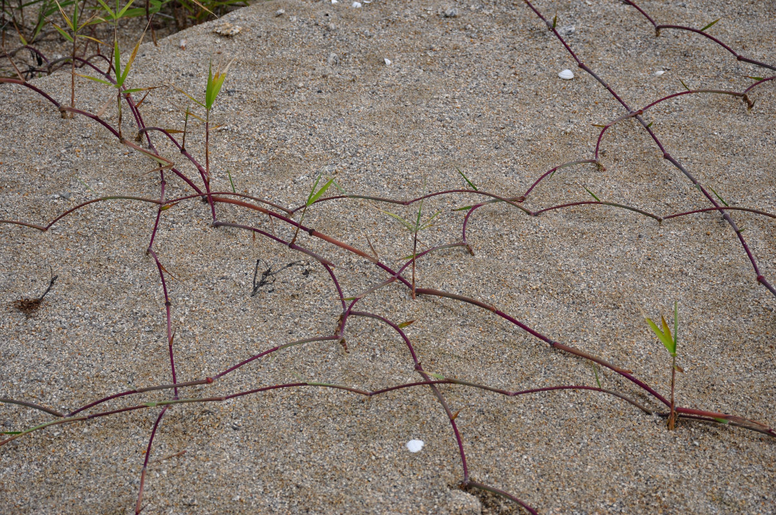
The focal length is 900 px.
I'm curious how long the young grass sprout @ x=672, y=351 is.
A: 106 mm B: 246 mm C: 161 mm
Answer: C
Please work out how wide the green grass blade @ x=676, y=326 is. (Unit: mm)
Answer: 6 mm
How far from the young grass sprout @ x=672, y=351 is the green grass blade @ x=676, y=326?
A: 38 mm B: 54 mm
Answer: B
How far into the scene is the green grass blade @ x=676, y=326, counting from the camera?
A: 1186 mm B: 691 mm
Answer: A
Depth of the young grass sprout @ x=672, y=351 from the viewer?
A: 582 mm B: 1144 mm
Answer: B
